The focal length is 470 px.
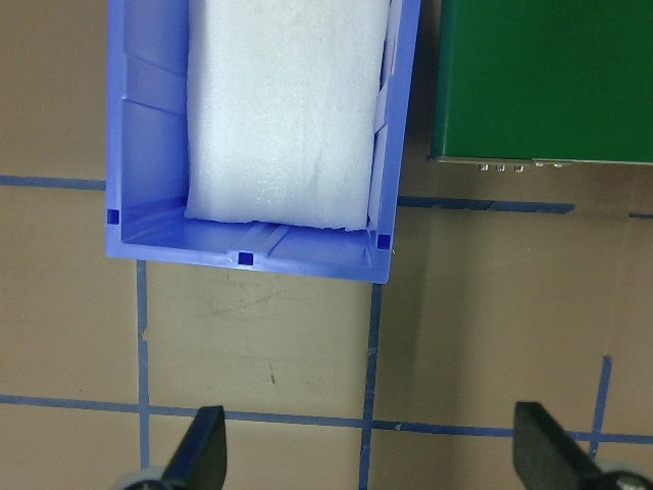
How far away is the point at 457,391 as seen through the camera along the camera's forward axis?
1.615ft

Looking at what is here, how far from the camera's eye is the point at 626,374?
48.4cm

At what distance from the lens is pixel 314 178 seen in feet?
1.380

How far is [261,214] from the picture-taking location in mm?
428

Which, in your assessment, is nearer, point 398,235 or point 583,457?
point 583,457

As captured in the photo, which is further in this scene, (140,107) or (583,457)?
(140,107)

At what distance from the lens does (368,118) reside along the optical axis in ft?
1.342

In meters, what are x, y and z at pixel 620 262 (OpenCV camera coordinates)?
(0.286, 0.016, 0.463)

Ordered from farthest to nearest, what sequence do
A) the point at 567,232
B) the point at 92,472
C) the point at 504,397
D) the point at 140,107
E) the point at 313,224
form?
the point at 92,472, the point at 504,397, the point at 567,232, the point at 313,224, the point at 140,107

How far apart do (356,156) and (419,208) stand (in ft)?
0.288

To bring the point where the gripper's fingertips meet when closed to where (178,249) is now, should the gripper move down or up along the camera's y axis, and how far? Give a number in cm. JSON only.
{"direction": "up", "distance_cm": 5.6}

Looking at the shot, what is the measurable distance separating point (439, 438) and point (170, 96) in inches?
16.72

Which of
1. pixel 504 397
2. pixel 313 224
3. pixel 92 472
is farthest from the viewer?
pixel 92 472

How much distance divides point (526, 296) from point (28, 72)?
20.87 inches

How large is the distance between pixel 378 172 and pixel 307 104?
0.326ft

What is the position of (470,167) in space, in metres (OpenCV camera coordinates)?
(0.135, -0.075, 0.450)

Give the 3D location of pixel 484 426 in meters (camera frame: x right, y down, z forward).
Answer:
(0.163, 0.189, 0.499)

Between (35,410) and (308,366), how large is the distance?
0.304 meters

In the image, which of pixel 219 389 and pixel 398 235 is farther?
pixel 219 389

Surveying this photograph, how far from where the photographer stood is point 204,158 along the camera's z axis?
0.420 metres

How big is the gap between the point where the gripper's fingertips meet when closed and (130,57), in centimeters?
28.2

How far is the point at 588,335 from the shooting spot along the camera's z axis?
477 millimetres

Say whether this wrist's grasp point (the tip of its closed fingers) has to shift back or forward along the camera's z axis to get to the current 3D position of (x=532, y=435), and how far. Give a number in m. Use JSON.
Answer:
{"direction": "back", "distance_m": 0.029}

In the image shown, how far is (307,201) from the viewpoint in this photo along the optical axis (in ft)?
1.393

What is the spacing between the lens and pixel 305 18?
397mm

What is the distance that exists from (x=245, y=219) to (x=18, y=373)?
313mm

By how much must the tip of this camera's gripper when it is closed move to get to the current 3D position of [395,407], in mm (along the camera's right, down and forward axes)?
(57, 112, 338)
